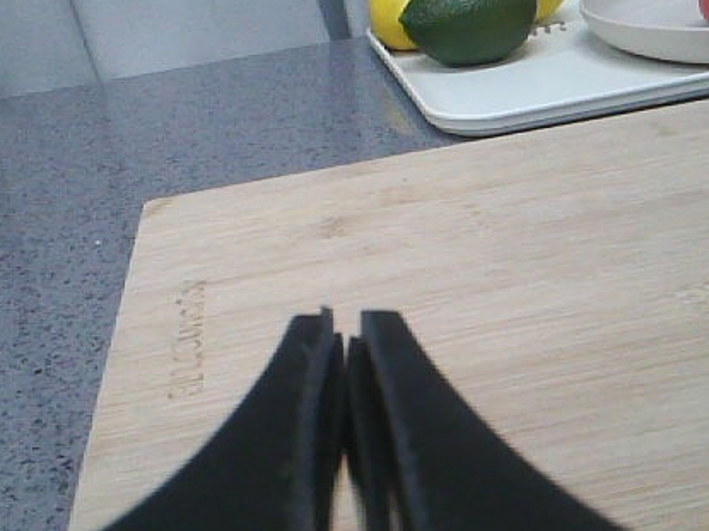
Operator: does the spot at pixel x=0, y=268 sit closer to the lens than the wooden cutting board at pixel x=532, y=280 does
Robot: No
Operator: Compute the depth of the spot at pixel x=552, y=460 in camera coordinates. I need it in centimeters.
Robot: From where the picture was taken, the spot at pixel x=552, y=460 is about 20.4 cm away.
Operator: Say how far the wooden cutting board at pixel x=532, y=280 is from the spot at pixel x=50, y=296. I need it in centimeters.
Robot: distance from the wooden cutting board at pixel x=532, y=280 to the spot at pixel x=50, y=296 is roughly 19.6 cm
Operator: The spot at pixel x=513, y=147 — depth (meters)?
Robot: The camera sees the spot at pixel x=513, y=147 at a depth of 0.377 m.
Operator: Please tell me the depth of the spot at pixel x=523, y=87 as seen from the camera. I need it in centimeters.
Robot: In camera coordinates, the spot at pixel x=523, y=87 has a depth of 48.7 cm.
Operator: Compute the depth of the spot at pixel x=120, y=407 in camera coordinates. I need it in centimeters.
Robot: Looking through the camera, the spot at pixel x=120, y=407 is about 24.5 cm away.
